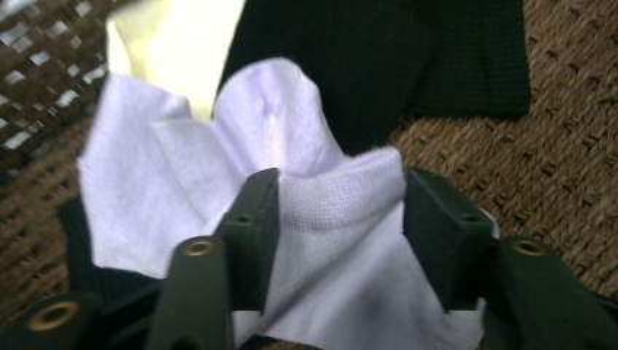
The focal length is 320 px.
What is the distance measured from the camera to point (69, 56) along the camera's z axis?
0.144 m

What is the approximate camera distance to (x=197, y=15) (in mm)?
150

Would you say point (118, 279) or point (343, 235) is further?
point (118, 279)

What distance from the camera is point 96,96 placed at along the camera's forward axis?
0.169 meters

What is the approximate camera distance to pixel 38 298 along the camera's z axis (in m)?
0.153

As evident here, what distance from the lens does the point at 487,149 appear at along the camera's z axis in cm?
14.9

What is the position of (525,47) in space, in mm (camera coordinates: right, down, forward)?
(100, -59, 144)

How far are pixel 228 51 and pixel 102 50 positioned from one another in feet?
0.225

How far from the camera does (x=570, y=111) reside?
14.9 centimetres

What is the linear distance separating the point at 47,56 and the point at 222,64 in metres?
0.076

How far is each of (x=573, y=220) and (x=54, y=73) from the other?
0.247 m

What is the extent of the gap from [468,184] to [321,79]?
0.275 ft

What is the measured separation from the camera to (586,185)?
5.61 inches

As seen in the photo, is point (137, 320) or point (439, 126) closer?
point (137, 320)

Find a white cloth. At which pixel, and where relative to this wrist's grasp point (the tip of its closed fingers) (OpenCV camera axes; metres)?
(321, 219), offset (-0.007, 0.007, -0.016)

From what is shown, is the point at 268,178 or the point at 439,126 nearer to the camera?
the point at 268,178

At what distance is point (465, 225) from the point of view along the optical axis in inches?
2.70

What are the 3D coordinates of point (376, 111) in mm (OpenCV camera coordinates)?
(28, -26, 130)
